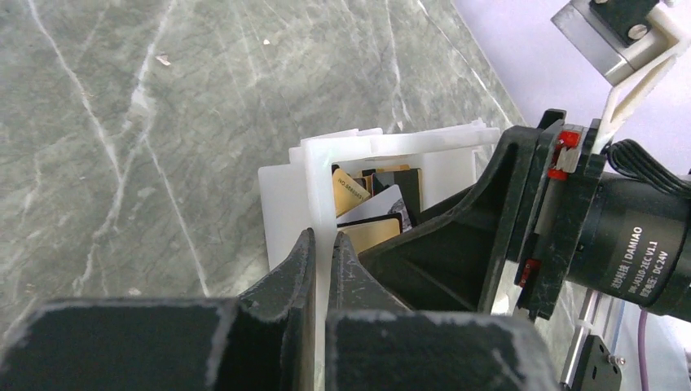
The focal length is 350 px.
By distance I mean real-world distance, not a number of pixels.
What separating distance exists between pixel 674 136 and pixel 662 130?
0.014 meters

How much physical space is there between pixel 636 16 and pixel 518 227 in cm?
9.2

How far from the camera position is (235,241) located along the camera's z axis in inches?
8.59

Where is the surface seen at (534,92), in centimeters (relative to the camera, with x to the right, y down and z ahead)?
(25.6, -14.2, 47.2)

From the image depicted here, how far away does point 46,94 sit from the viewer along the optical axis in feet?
0.597

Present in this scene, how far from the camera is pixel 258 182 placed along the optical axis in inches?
9.27

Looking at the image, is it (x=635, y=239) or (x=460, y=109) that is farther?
(x=460, y=109)

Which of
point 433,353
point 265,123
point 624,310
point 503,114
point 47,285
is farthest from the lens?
point 624,310

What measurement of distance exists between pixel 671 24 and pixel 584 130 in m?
0.044

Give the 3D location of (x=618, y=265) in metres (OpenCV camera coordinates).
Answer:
(0.115, 0.028, 0.146)

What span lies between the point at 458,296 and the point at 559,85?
41.0cm

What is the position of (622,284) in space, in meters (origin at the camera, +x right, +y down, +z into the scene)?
(0.119, 0.037, 0.149)

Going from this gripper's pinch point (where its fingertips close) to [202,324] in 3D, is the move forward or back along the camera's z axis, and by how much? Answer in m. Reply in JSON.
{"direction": "back", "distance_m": 0.117}

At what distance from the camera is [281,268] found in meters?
0.100

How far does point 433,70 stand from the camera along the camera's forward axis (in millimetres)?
369

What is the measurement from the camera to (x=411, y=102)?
0.338 m

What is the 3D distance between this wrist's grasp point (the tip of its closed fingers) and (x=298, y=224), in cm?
4.6

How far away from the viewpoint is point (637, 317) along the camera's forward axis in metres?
0.490

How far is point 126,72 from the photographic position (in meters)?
0.205

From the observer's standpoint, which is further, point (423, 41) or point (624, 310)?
point (624, 310)

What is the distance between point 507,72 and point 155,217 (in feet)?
1.535

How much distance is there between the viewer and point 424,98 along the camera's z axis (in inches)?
13.79

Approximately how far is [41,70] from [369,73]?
0.752 feet

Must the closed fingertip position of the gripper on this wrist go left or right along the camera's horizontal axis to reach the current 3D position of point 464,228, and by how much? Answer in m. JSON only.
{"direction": "right", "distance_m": 0.059}

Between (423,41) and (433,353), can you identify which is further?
(423,41)

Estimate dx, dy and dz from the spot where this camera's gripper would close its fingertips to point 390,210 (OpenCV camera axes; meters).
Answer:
(0.034, -0.010, 0.068)

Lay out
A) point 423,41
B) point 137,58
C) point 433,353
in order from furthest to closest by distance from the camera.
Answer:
1. point 423,41
2. point 137,58
3. point 433,353
